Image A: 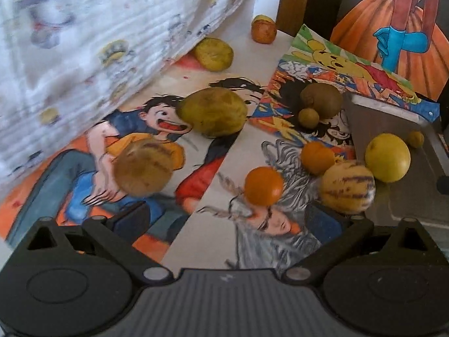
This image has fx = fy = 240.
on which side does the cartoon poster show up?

right

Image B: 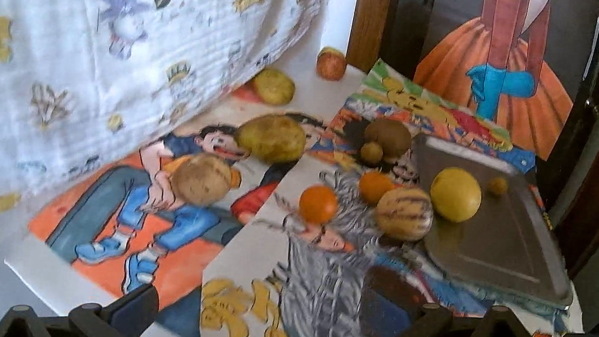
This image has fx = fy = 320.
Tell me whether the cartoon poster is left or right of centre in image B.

right

